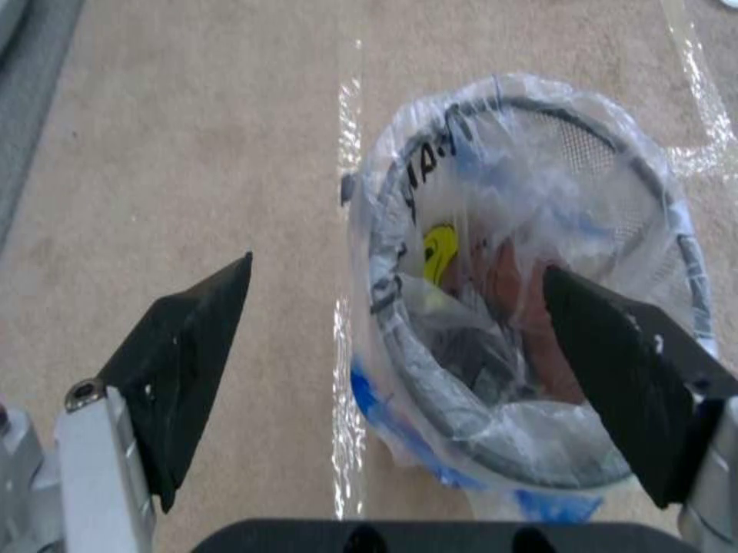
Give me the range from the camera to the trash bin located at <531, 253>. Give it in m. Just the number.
0.385
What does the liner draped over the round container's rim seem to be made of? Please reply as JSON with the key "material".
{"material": "plastic"}
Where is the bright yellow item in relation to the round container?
The bright yellow item is inside the round container.
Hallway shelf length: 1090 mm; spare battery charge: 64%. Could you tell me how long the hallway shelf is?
The hallway shelf is 1090 mm long.
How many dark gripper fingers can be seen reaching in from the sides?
Two
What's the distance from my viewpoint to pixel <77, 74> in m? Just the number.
0.712
